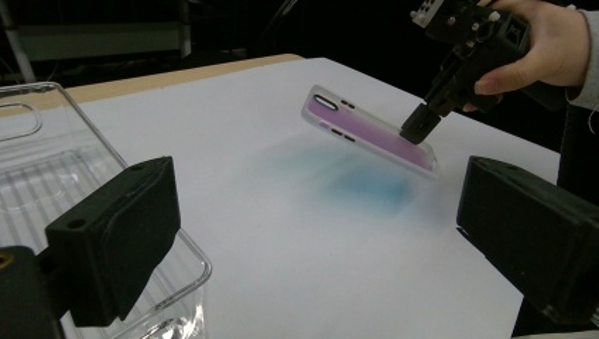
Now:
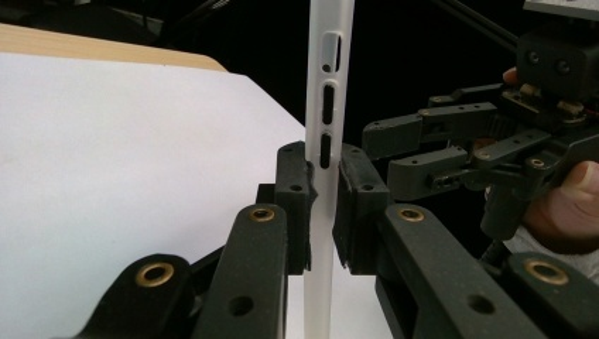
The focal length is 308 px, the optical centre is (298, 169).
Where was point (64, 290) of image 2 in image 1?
[251, 188]
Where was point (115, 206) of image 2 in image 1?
[262, 149]
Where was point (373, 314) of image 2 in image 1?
hidden
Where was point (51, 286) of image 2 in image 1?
[245, 186]
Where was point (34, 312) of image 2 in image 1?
[242, 197]
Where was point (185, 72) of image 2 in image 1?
[278, 67]
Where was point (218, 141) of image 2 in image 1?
hidden
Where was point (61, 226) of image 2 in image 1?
[238, 161]
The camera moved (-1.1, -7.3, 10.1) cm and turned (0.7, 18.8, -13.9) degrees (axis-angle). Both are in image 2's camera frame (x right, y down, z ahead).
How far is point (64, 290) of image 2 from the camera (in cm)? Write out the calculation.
Match in image 1: (251, 188)
Lens distortion: small
Without the rotation = (251, 188) rotated by (-0.7, -18.8, 13.9) degrees = (135, 168)
Shift in y = 168 − 290 = -122 px
Pixels from centre = 168 − 169 = -1 px
Depth = (focal length × move down − pixels from centre × move ahead) ÷ shift = (308 × (-7.3) − (-1) × 10.1) ÷ (-122) = (-2248.4 − (-10.1)) ÷ (-122) = -2238.3 ÷ (-122) = 18.3 cm
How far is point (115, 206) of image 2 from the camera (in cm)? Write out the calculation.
Match in image 1: (262, 149)
Lens distortion: small
Without the rotation = (262, 149) rotated by (-0.7, -18.8, 13.9) degrees = (159, 129)
Shift in y = 129 − 206 = -77 px
Pixels from centre = 129 − 169 = -40 px
Depth = (focal length × move down − pixels from centre × move ahead) ÷ shift = (308 × (-7.3) − (-40) × 10.1) ÷ (-77) = (-2248.4 − (-404)) ÷ (-77) = -1844.4 ÷ (-77) = 24.0 cm
